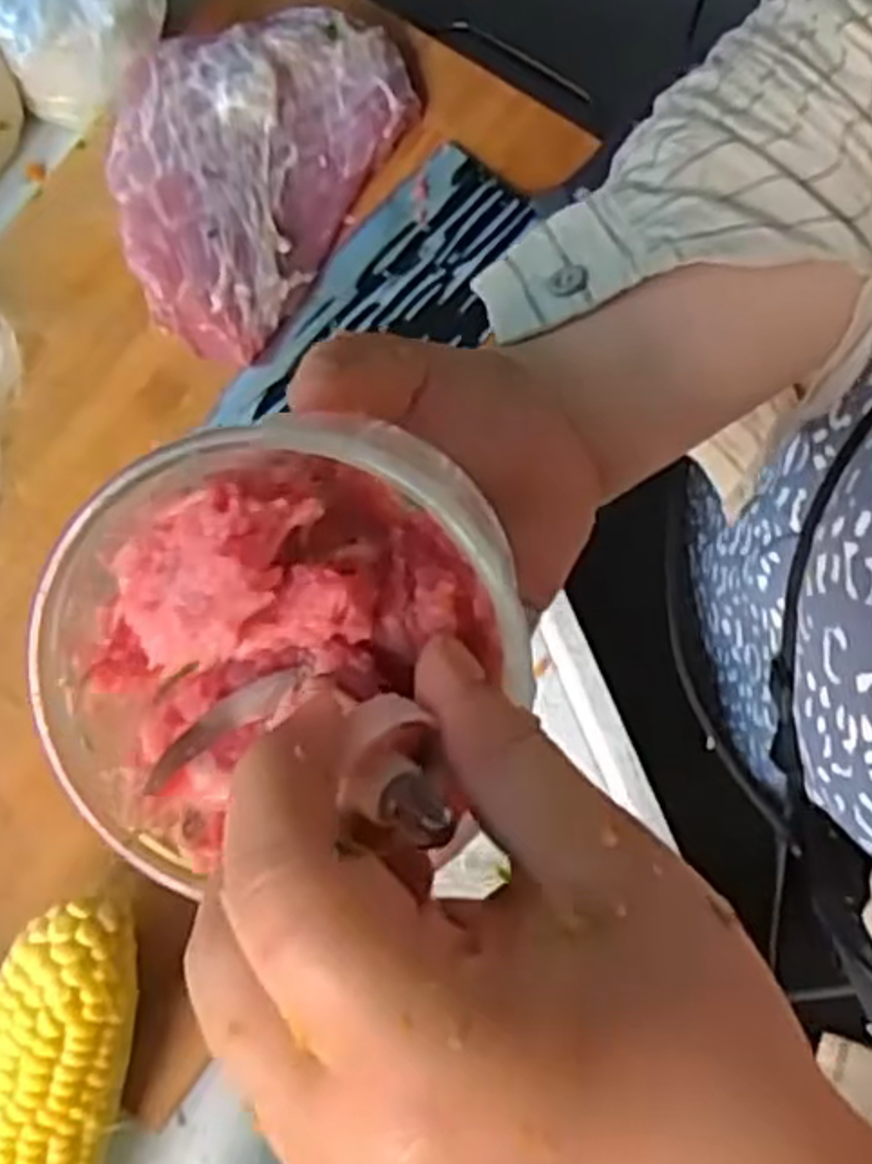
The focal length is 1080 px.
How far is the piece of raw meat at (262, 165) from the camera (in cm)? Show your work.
Opposite edges: (362, 19), (167, 331)
Actual span ≈ 16.3 cm
Apparent span = √((362 - 167)² + (331 - 19)²) = 368 px
Depth = focal length · actual span / apparent span = 1080 · 16.3 / 368 = 47.8 cm
